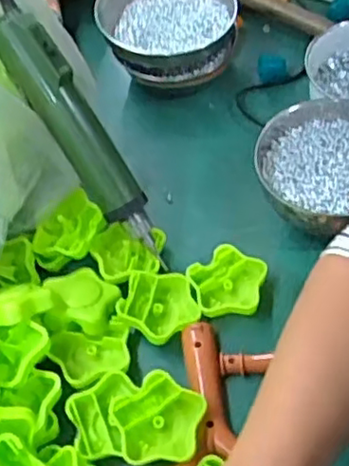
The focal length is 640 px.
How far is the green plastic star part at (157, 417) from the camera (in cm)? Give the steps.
Opposite edges: (108, 416), (203, 416)
Real span ≈ 7.3 cm
Apparent span = 203 - 108 = 95 px
Depth = focal length * real span / apparent span = 640 * 7.3 / 95 = 49.2 cm
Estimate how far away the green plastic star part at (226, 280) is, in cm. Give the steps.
Opposite edges: (185, 273), (268, 273)
Real span ≈ 7.5 cm
Apparent span = 268 - 185 = 83 px
Depth = focal length * real span / apparent span = 640 * 7.5 / 83 = 57.8 cm
